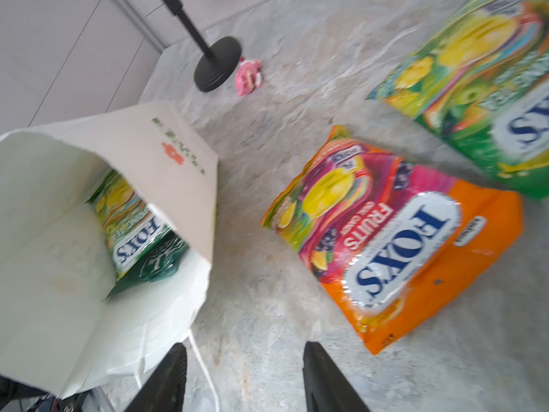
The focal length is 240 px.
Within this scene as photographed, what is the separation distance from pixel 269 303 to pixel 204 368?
10.6cm

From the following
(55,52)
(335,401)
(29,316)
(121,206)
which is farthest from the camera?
(55,52)

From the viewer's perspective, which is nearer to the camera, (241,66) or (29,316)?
(29,316)

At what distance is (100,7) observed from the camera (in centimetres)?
59.7

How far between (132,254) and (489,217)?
0.354m

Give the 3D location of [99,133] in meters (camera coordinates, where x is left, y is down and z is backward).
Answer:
(0.123, -0.047, -0.155)

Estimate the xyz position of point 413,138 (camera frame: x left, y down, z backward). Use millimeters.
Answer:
(-133, -60, -255)

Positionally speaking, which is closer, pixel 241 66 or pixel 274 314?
pixel 274 314

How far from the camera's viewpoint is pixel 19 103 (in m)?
0.492

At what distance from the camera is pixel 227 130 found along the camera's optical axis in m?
0.402

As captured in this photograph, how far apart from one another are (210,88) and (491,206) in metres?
0.455

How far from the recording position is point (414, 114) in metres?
0.241

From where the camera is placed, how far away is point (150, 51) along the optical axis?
0.713 meters

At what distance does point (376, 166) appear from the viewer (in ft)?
0.715

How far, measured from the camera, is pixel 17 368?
0.537 feet

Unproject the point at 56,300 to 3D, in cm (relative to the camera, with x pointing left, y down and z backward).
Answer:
(24.0, 9.7, -22.8)

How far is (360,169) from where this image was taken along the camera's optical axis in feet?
0.732

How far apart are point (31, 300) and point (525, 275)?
0.419 meters

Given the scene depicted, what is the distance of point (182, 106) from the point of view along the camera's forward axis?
1.678 ft

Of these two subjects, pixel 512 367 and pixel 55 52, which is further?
pixel 55 52

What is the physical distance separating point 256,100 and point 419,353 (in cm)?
36.1

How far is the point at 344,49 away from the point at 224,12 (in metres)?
0.396

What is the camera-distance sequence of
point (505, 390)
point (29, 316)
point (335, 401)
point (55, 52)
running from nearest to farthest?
point (335, 401), point (505, 390), point (29, 316), point (55, 52)
